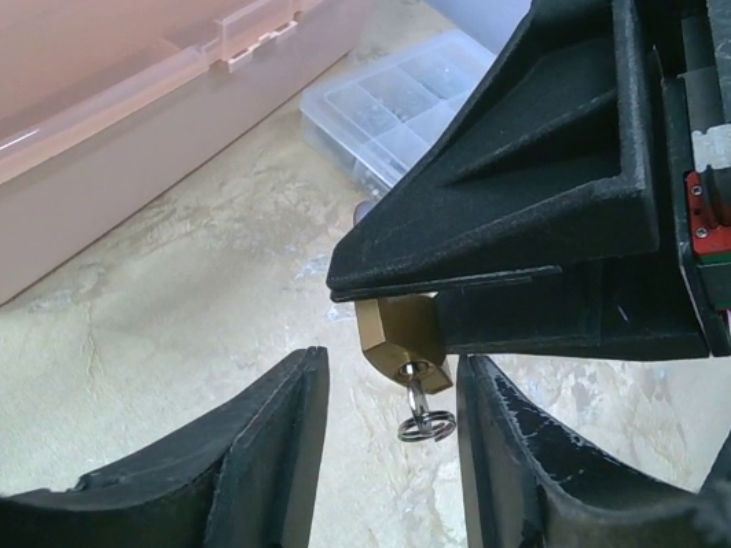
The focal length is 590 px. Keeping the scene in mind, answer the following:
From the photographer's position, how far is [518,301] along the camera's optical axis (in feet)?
0.535

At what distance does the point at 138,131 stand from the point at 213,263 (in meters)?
0.097

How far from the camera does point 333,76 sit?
53.6 centimetres

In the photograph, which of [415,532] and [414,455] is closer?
[415,532]

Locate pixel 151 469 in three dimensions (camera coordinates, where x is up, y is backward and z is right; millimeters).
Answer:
(-25, -78, -27)

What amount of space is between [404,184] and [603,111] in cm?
5.2

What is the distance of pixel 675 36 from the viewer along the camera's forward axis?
122 millimetres

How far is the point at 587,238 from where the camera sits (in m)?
0.107

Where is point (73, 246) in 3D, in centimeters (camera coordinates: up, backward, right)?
(1.6, -36.4, -17.1)

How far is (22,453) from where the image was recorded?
1.009ft

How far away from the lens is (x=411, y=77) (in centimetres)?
49.3

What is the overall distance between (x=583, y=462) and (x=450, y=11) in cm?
71.4

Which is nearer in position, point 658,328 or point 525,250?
point 525,250

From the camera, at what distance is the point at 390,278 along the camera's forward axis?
137 millimetres

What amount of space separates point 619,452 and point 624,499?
353 mm

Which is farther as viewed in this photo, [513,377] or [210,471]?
[513,377]

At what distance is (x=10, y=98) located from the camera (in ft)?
0.887

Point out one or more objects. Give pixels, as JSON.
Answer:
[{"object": "key", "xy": [419, 405]}]
